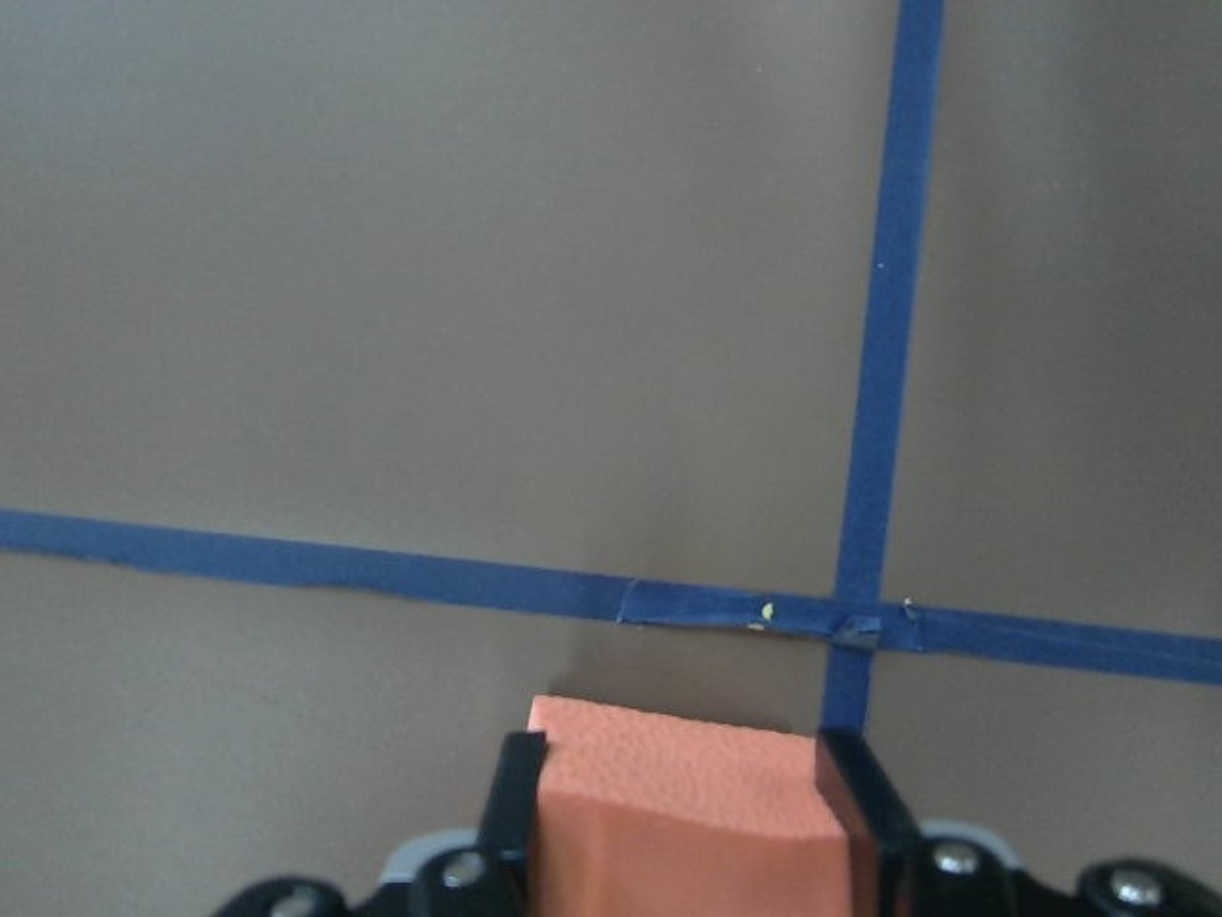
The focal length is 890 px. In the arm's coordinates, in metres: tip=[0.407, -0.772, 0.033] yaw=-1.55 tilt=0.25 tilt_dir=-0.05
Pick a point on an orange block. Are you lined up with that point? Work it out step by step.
Orange block: pixel (686, 791)
Going straight down, the gripper lands at: (680, 780)
Offset right in the image ≈ 0.000 m
Offset up in the image ≈ 0.000 m
Image right, in the arm's axes = (cos(yaw), sin(yaw)) = (cos(-1.55), sin(-1.55)) = (0.021, -1.000)
Image up, in the arm's axes = (-sin(yaw), cos(yaw)) = (1.000, 0.021)
Move = offset right × image right + offset up × image up = 0.000 × (0.021, -1.000) + 0.000 × (1.000, 0.021) = (0.000, 0.000) m
New position = tip + move = (0.407, -0.772) + (0.000, 0.000) = (0.407, -0.772) m
Length of the move = √(0.000² + 0.000²) = 0.000 m
Lined up (within 0.02 m)? 0.000 < 0.02, so yes
